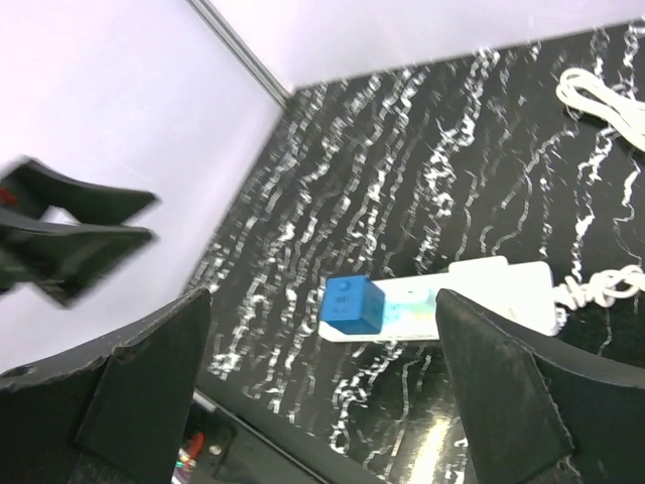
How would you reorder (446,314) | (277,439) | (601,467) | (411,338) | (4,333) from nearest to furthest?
(601,467) → (446,314) → (411,338) → (277,439) → (4,333)

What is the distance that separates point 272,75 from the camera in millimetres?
1020

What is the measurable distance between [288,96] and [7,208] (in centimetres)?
83.5

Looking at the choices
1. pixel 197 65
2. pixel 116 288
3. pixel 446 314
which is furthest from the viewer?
pixel 197 65

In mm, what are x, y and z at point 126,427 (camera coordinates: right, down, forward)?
(-45, 40, 87)

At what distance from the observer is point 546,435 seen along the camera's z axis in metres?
0.07

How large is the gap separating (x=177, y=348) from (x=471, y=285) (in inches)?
14.08

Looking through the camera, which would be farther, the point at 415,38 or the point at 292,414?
the point at 415,38

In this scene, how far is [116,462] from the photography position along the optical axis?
8.3 centimetres

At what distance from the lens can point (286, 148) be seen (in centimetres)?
91.6

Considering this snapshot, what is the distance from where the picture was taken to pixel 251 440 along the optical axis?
0.58m

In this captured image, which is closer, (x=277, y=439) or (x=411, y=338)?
(x=411, y=338)

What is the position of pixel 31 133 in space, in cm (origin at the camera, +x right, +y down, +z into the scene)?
(-52.5, -20.1, 69.4)

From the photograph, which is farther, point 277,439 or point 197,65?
point 197,65

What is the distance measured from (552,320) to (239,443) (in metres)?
0.46

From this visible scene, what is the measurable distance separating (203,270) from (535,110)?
69.7 centimetres

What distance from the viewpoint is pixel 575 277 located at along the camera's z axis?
1.451ft

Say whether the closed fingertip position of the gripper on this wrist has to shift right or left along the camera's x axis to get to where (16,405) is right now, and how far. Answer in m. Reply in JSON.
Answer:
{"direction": "left", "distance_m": 0.043}

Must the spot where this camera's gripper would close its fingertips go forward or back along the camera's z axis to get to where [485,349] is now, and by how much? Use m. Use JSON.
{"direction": "back", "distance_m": 0.046}

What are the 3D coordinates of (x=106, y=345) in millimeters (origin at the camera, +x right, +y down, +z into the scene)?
(-52, 23, 92)

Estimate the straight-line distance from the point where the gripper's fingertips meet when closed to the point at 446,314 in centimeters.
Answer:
4.5

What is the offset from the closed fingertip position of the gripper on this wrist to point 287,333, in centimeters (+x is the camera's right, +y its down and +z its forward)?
(-6.1, 12.2, 49.3)

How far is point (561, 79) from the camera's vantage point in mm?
542

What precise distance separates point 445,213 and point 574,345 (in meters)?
0.24

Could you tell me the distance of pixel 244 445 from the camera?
582 millimetres

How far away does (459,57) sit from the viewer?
0.73 metres

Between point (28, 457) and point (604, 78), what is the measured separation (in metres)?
0.70
